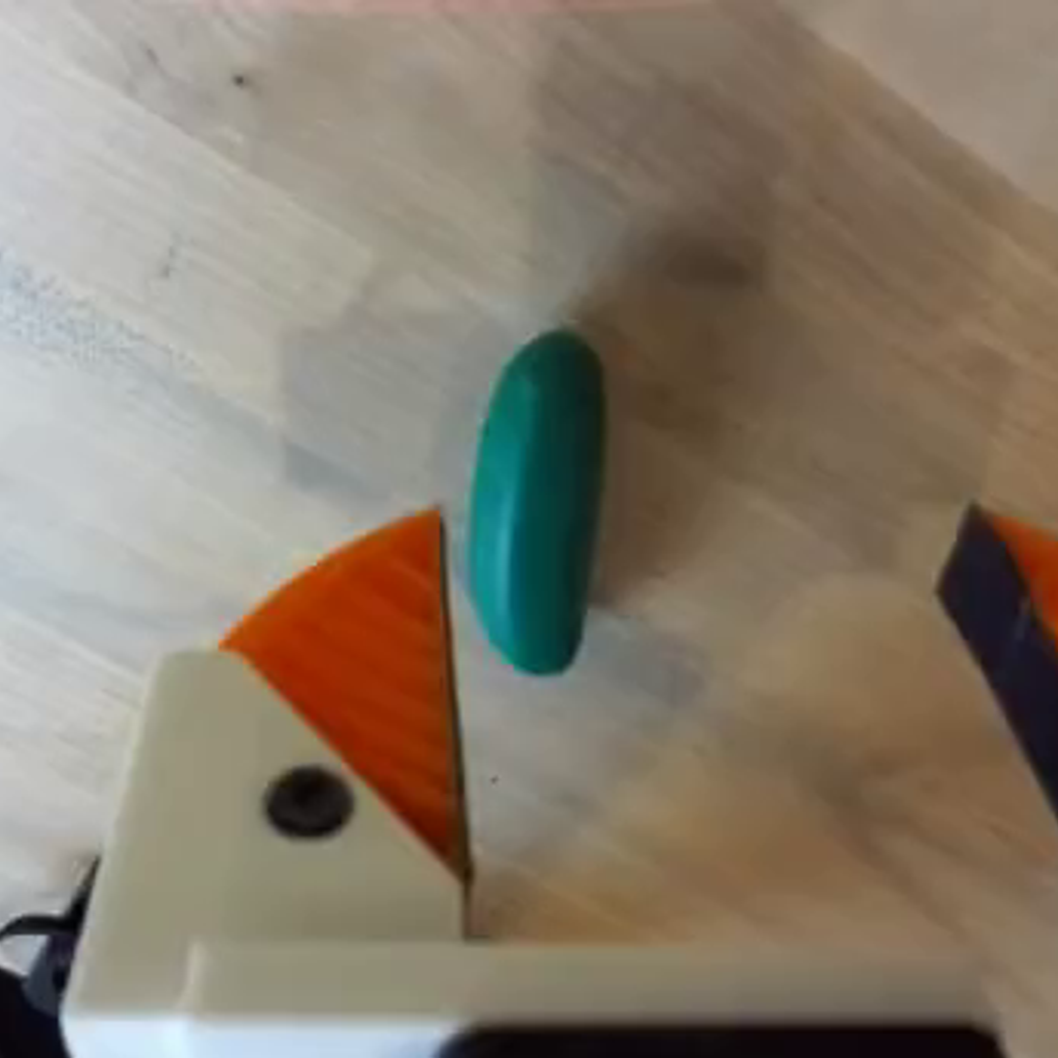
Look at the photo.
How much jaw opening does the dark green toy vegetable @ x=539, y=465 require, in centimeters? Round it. about 3cm
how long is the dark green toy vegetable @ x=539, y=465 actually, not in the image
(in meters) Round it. about 0.08m
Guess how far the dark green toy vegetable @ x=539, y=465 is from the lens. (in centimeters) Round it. about 26cm
